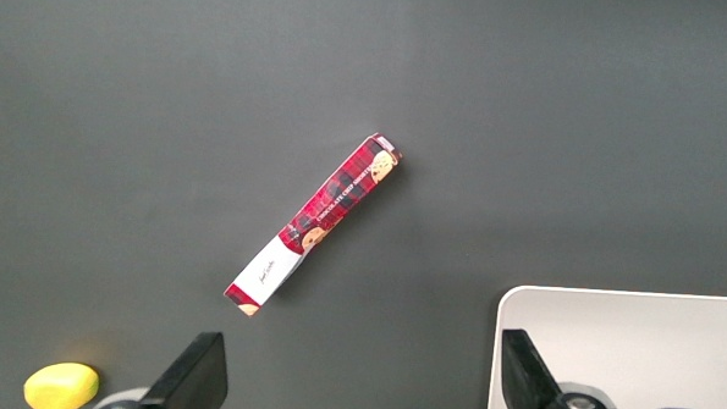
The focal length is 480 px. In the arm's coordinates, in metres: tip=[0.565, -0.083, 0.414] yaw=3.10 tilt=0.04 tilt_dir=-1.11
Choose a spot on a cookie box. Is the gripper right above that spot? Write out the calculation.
Cookie box: at (320, 220)
Spot straight below the gripper: (388, 178)
Offset right in the picture ~ -0.068 m
Offset up in the picture ~ -0.032 m
Picture right, in the arm's axes = (cos(yaw), sin(yaw)) = (cos(3.10), sin(3.10)) = (-0.999, 0.042)
Picture up, in the arm's axes = (-sin(yaw), cos(yaw)) = (-0.042, -0.999)
Move = offset right * picture right + offset up * picture up = -0.068 * (-0.999, 0.042) + (-0.032) * (-0.042, -0.999) = (0.069, 0.029) m
Goal = tip + move = (0.565, -0.083) + (0.069, 0.029) = (0.634, -0.054) m
Distance to move = sqrt(0.069**2 + 0.029**2) = 0.075 m
Lined up (within 0.02 m)? 0.075 >= 0.02, so no
